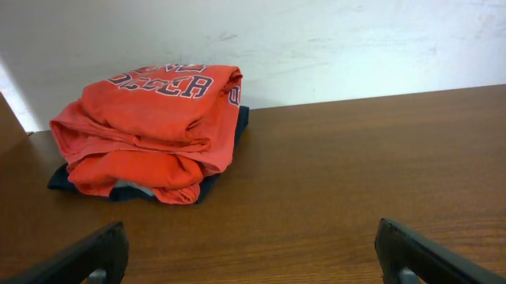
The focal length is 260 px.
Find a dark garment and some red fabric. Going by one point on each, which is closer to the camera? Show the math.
Dark garment: pixel (122, 193), depth: about 37.6 cm
Red fabric: pixel (143, 133), depth: about 32.6 cm
Depths: 32.6 < 37.6
Answer: red fabric
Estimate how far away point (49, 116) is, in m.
0.630
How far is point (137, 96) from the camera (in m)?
0.363
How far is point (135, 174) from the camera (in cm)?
32.8
